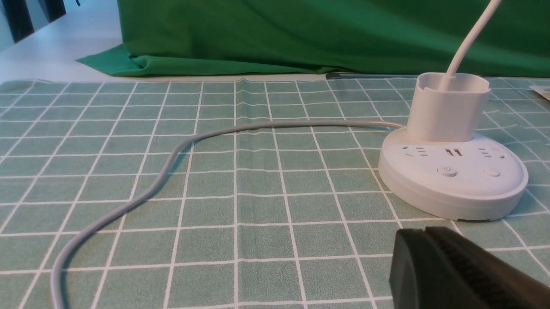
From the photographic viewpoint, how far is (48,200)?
0.352 meters

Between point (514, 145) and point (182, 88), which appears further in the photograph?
point (182, 88)

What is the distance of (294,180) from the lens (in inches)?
15.20

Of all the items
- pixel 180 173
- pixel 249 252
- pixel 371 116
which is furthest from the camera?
pixel 371 116

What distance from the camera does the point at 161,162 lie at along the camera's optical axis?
0.405 meters

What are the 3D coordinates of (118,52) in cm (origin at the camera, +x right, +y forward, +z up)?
(-26.5, 65.2, 18.0)

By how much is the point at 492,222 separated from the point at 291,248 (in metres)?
0.181

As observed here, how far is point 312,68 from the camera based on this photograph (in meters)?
0.612

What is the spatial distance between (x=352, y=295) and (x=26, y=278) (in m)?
0.235

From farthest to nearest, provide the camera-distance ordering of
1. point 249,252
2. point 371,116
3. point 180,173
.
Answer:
point 371,116
point 180,173
point 249,252

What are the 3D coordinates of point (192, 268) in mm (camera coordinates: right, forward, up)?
(-64, 293, -82)

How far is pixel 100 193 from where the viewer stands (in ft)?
1.186

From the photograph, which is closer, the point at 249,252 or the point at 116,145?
the point at 249,252

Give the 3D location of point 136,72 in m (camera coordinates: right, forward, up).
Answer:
(-0.210, 0.584, 0.130)

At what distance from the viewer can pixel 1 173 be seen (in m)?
0.382

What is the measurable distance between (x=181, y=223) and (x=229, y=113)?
0.669 ft

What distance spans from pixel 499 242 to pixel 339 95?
0.293 metres

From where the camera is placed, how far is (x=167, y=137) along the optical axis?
0.445m

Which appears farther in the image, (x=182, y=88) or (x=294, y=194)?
(x=182, y=88)

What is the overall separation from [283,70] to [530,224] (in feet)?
1.291

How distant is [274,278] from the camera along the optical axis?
28.7 centimetres

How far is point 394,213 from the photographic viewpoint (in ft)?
1.149

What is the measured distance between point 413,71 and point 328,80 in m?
0.137
